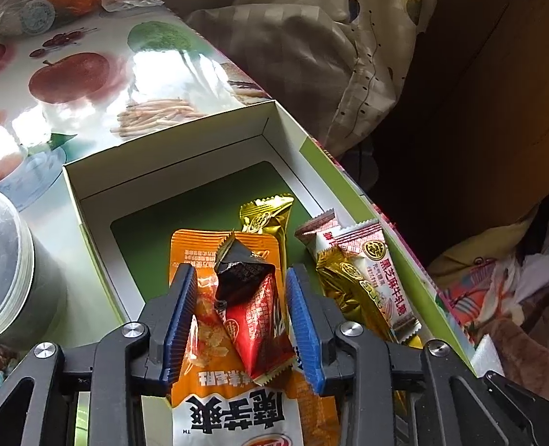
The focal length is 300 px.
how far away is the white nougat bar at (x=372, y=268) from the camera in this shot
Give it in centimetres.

The white nougat bar at (x=372, y=268) sits about 15.3 centimeters away.

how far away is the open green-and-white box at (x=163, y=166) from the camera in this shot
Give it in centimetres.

The open green-and-white box at (x=163, y=166) sits about 17.6 centimeters away.

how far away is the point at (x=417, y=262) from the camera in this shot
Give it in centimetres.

The point at (x=417, y=262) sits about 22.2 centimeters away.

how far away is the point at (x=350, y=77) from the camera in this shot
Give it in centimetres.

The point at (x=350, y=77) sits about 49.4 centimeters away.

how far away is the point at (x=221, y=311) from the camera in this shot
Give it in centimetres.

The point at (x=221, y=311) sits about 11.6 centimeters away.

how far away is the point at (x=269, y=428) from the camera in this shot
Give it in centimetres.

The point at (x=269, y=428) sits about 10.2 centimeters away.

